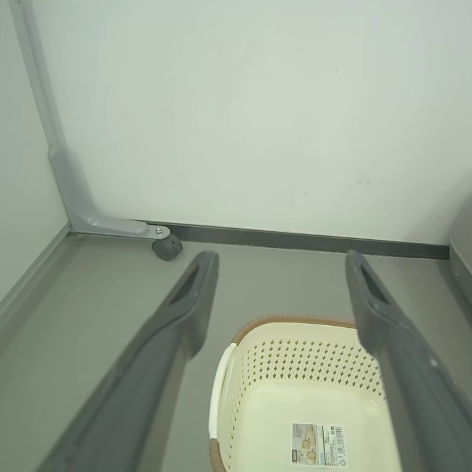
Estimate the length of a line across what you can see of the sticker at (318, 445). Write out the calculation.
Physical size ≈ 8.3 cm
Endpoints: (291, 444), (344, 446)
Size in pixels = √((344 − 291)² + (446 − 444)²) = 53 px
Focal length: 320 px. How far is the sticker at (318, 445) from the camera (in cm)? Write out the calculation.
Depth = focal length × physical size ÷ size in pixels = 320 × 8.3 ÷ 53 = 50.1 cm
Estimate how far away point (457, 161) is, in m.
0.680
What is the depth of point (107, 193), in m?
0.702
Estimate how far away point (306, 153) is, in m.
0.661
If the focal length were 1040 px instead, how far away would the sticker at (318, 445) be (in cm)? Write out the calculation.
Depth = focal length × physical size ÷ size in pixels = 1040 × 8.3 ÷ 53 = 162.9 cm
